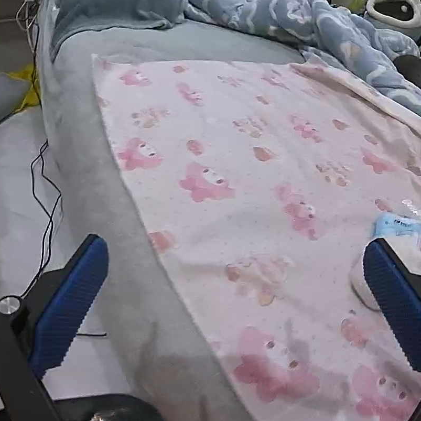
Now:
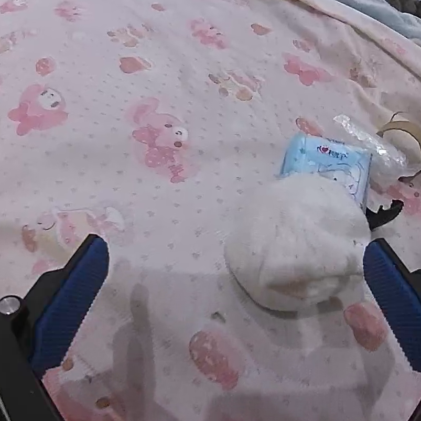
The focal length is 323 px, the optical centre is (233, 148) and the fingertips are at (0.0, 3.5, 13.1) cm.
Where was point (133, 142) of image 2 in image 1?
[284, 214]
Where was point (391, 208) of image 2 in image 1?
out of view
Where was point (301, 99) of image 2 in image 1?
[376, 185]
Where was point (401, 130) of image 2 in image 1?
out of view
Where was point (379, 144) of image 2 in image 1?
out of view
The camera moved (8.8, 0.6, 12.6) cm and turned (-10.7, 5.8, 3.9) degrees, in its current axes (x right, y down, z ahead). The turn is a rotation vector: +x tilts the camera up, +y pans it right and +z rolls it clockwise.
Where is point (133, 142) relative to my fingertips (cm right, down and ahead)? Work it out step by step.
Same point in image 1: (284, 214)
Lens distortion: small
Without the rotation = (284, 214) rotated by (10.7, -5.8, -3.9) degrees = (252, 150)
Shift in x = 252 - 133 = 119 px
Pixels from centre = 252 - 233 = 19 px
Depth = (focal length * move right - pixels from centre * move ahead) / shift = (323 * 8.8 - 19 * 12.6) / 119 = (2842.4 - 239.4) / 119 = 2603 / 119 = 21.9 cm
Right of the camera: about -7.0 cm
Down from the camera: about -0.4 cm
Offset = (right, down, depth) - fingertips = (-7.0, -0.4, 21.9) - (0.0, 3.5, 13.1) = (-7.0, -3.9, 8.8) cm
Would the fingertips close on that exact spot? no
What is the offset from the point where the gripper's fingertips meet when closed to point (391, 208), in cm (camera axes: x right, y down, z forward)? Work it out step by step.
Same point in image 1: out of view, so can't triangulate
Estimated depth: about 18.0 cm
Right of the camera: about 9.7 cm
Down from the camera: about 3.7 cm
Offset = (right, down, depth) - fingertips = (9.7, 3.7, 18.0) - (0.0, 3.5, 13.1) = (9.7, 0.2, 4.9) cm
Would the fingertips close on that exact spot? no
